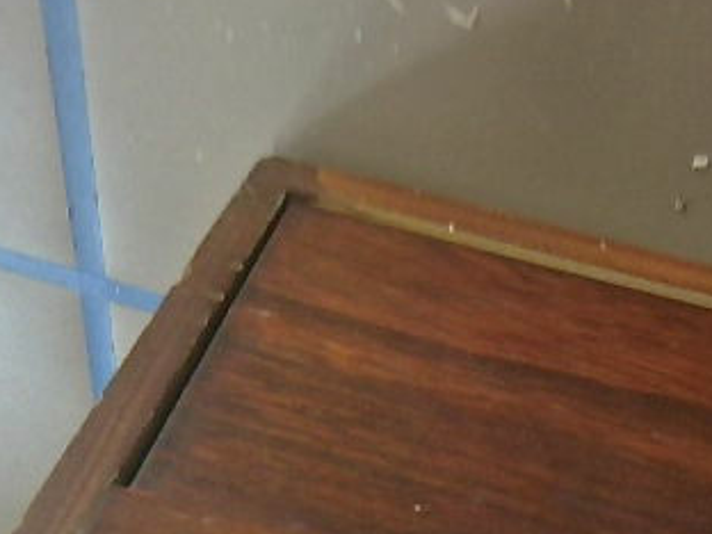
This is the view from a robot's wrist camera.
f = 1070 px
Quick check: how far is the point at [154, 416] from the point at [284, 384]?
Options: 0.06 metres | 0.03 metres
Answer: 0.03 metres
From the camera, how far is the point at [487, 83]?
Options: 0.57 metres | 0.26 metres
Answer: 0.26 metres
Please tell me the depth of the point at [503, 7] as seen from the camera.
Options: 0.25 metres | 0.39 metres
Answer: 0.25 metres
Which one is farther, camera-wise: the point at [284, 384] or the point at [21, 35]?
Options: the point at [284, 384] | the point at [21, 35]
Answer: the point at [21, 35]
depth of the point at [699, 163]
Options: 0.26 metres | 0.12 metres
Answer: 0.26 metres
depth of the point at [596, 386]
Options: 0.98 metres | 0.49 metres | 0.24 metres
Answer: 0.24 metres
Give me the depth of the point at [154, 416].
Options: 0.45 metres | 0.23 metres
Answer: 0.23 metres
